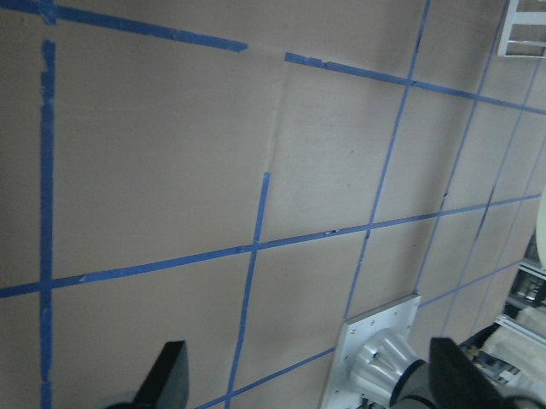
<question>Depth estimate for pixel column 128, row 132, please. No need to be exact.</question>
<answer>36 cm.</answer>
<question>how far past pixel column 403, row 134 is pixel column 380, row 323, depth-wise
No need to be exact.</question>
<answer>13 cm.</answer>
<question>Which of these two is further from the camera: pixel column 338, row 177, pixel column 364, row 250?</question>
<answer>Pixel column 364, row 250.</answer>
<question>Pixel column 275, row 28 is how far from pixel column 403, row 134? No need to be exact.</question>
<answer>30 cm.</answer>
<question>Work out how far pixel column 294, row 98 is from the camera's viewpoint. No need to be exact.</question>
<answer>50 cm.</answer>
